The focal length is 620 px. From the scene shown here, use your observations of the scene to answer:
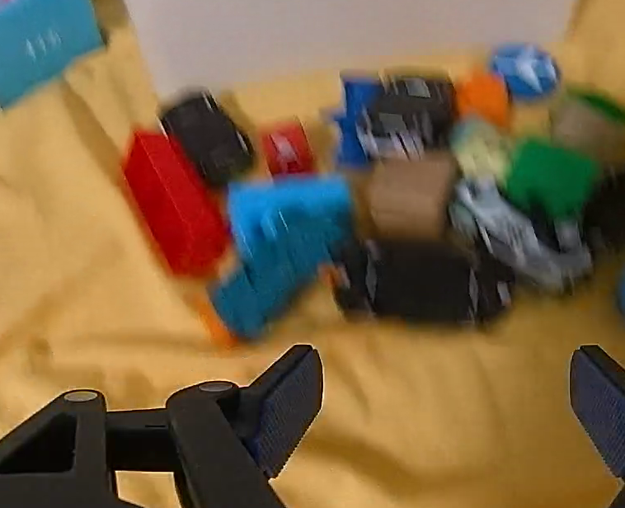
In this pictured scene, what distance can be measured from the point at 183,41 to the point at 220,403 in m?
0.235

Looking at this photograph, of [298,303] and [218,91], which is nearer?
[298,303]

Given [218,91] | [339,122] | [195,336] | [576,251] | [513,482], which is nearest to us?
[513,482]

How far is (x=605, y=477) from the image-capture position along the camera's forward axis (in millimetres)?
178

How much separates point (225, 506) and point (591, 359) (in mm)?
80

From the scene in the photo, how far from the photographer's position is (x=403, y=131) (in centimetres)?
24.6

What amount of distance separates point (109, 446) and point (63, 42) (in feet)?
1.073

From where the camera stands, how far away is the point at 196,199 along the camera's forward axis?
9.89 inches

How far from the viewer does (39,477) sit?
75 mm

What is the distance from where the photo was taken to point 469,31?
0.307 meters

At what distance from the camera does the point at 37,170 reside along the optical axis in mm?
297

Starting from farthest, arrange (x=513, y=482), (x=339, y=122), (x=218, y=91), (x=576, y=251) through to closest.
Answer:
(x=218, y=91) > (x=339, y=122) > (x=576, y=251) > (x=513, y=482)

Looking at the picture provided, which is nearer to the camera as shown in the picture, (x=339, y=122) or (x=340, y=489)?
(x=340, y=489)

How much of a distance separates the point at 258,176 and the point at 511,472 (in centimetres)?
16.8

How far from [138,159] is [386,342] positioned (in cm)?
13.7

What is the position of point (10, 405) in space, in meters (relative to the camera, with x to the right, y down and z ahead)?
(-0.123, 0.060, 0.221)

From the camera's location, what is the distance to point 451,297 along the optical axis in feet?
0.724

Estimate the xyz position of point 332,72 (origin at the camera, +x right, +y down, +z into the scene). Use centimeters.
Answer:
(0.9, -9.6, 31.9)

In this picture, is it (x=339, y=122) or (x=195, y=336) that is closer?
(x=195, y=336)

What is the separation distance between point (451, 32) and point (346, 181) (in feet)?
0.396

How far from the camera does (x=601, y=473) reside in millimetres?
180

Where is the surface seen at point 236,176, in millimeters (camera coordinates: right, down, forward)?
(-35, -34, 278)

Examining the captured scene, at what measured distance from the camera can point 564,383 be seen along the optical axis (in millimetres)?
204
